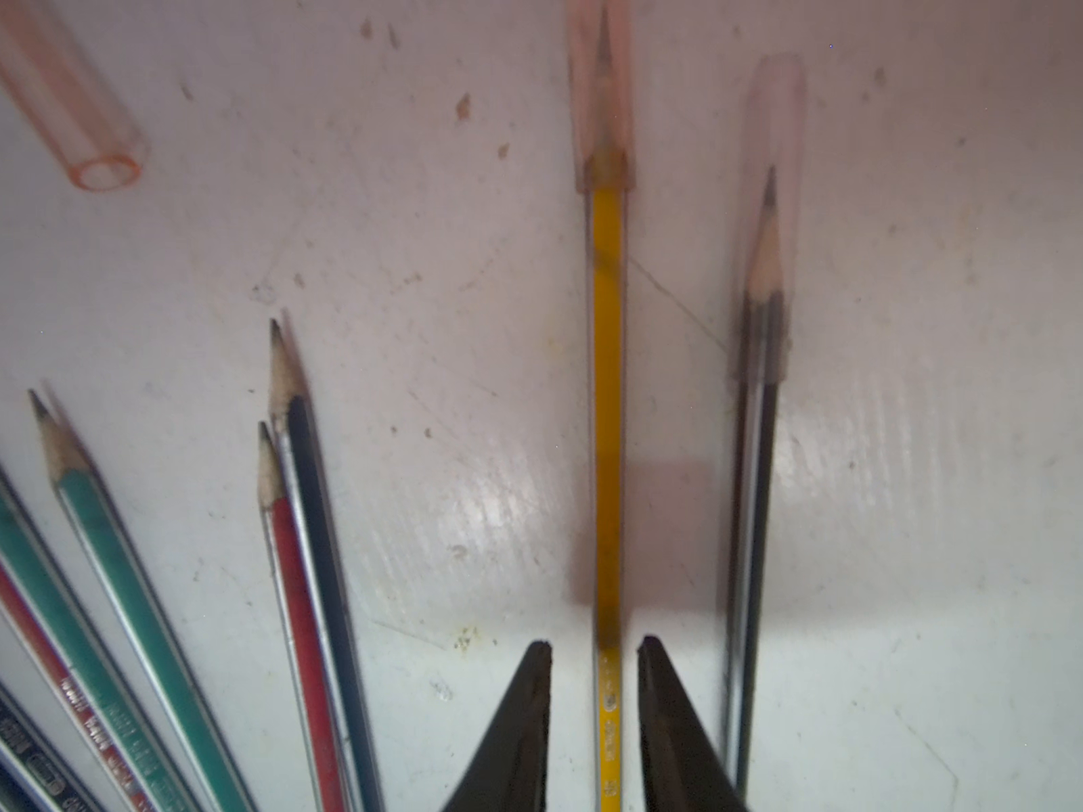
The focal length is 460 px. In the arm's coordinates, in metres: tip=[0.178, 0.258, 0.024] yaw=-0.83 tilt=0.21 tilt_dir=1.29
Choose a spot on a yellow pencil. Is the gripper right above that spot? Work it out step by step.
Yellow pencil: pixel (607, 423)
Where the gripper would land: (608, 616)
Offset right in the image ≈ -0.001 m
Offset up in the image ≈ 0.046 m
Image right, in the arm's axes = (cos(yaw), sin(yaw)) = (cos(-0.83), sin(-0.83)) = (0.675, -0.738)
Image up, in the arm's axes = (-sin(yaw), cos(yaw)) = (0.738, 0.675)
Move = offset right * image right + offset up * image up = -0.001 * (0.675, -0.738) + 0.046 * (0.738, 0.675) = (0.033, 0.032) m
Goal = tip + move = (0.178, 0.258) + (0.033, 0.032) = (0.211, 0.290) m
Distance to move = sqrt(0.033^2 + 0.032^2) = 0.046 m
Lined up (within 0.02 m)? 0.046 >= 0.02, so no
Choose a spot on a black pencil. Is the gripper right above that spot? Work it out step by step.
Black pencil: pixel (755, 493)
Where the gripper would land: (608, 616)
Offset right in the image ≈ 0.030 m
Offset up in the image ≈ 0.032 m
Image right, in the arm's axes = (cos(yaw), sin(yaw)) = (cos(-0.83), sin(-0.83)) = (0.675, -0.738)
Image up, in the arm's axes = (-sin(yaw), cos(yaw)) = (0.738, 0.675)
Move = offset right * image right + offset up * image up = 0.030 * (0.675, -0.738) + 0.032 * (0.738, 0.675) = (0.044, -0.001) m
Goal = tip + move = (0.178, 0.258) + (0.044, -0.001) = (0.222, 0.257) m
Distance to move = sqrt(0.044^2 + (-0.001)^2) = 0.044 m
Lined up (within 0.02 m)? 0.044 >= 0.02, so no
